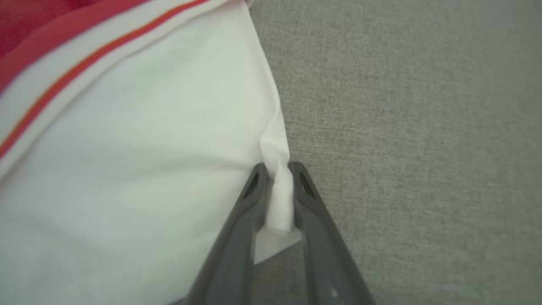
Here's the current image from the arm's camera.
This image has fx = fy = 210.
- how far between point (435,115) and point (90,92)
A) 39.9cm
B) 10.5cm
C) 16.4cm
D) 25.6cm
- C
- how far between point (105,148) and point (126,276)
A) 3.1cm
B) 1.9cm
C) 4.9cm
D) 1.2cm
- C
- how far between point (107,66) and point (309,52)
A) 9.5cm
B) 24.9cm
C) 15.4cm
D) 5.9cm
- A
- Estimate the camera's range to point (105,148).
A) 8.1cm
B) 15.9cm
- A
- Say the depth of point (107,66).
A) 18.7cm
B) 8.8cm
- B
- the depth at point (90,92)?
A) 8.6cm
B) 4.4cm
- A
